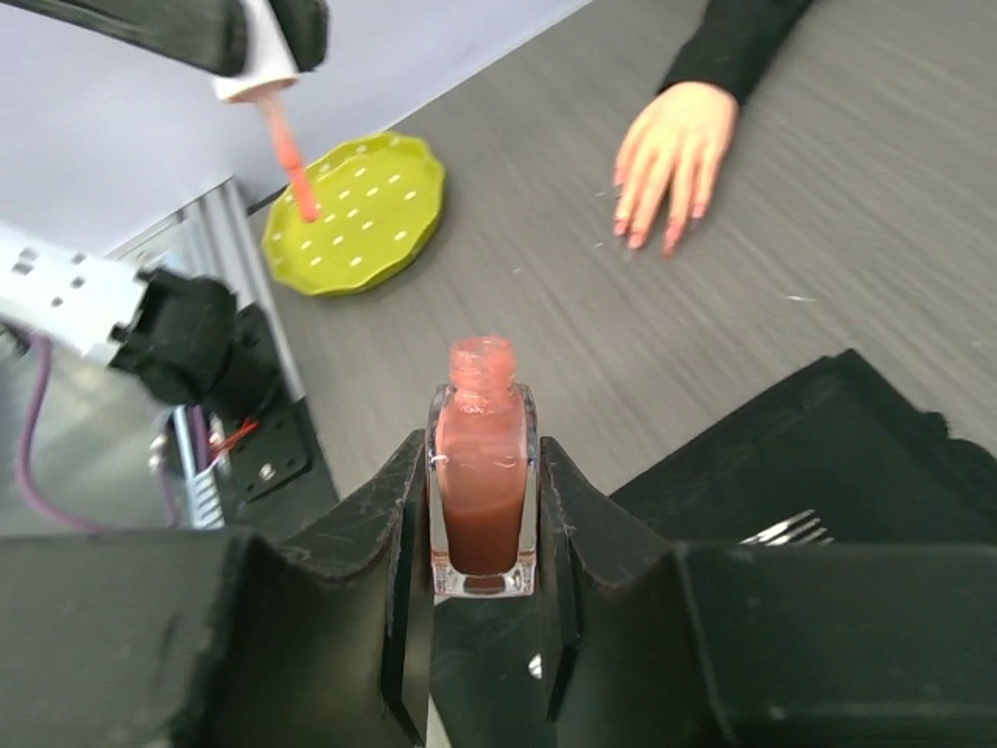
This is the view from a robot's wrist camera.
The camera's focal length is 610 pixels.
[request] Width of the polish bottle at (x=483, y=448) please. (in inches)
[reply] 0.8 inches wide.
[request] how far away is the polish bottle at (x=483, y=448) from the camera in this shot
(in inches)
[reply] Roughly 4.2 inches from the viewpoint.
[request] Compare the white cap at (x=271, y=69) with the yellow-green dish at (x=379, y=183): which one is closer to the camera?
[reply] The white cap is closest.
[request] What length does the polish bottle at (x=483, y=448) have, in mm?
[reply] That's around 50 millimetres.
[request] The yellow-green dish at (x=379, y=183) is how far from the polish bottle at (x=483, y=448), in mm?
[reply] The distance is about 568 millimetres.
